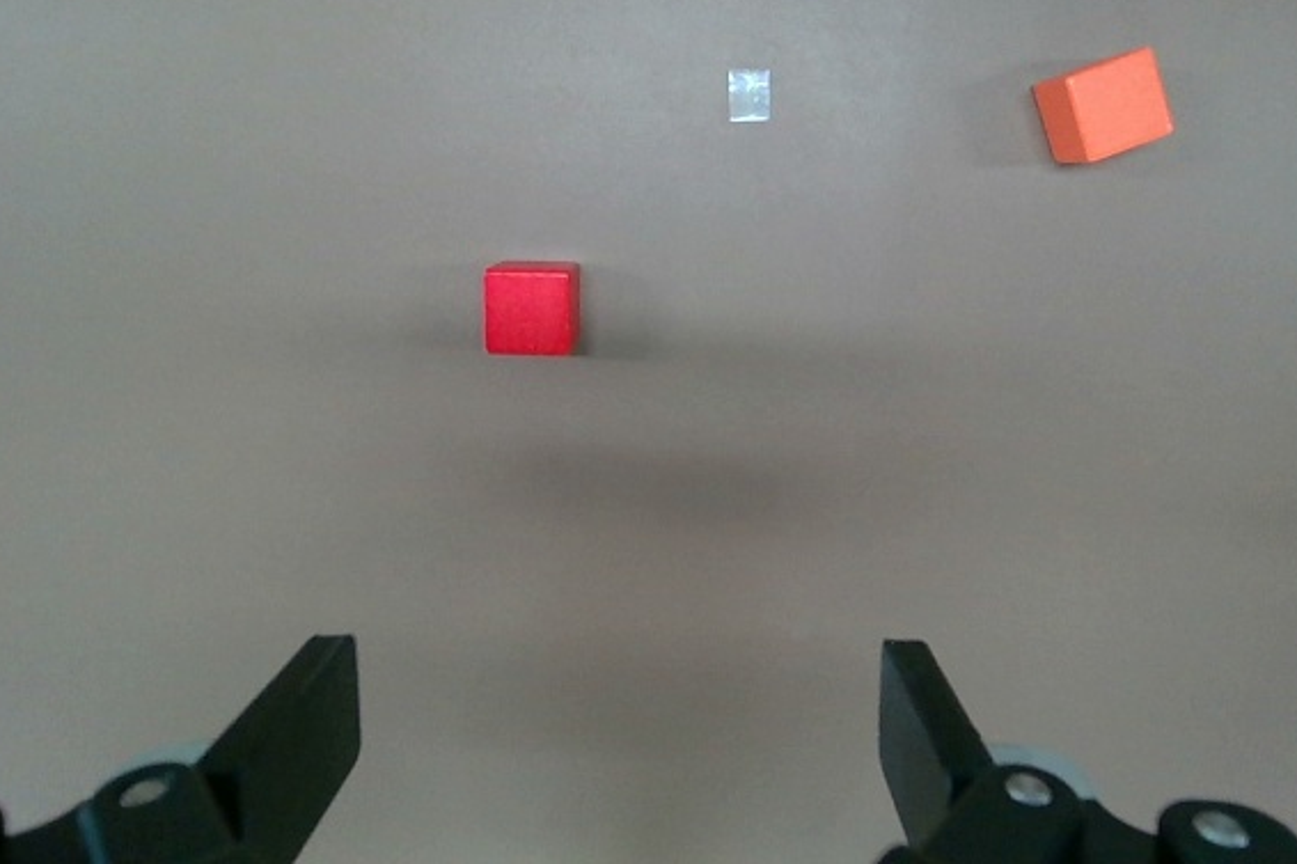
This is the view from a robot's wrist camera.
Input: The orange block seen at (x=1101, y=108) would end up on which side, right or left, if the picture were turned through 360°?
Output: Right.
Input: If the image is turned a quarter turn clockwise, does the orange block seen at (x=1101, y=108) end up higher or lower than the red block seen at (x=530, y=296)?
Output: Lower.
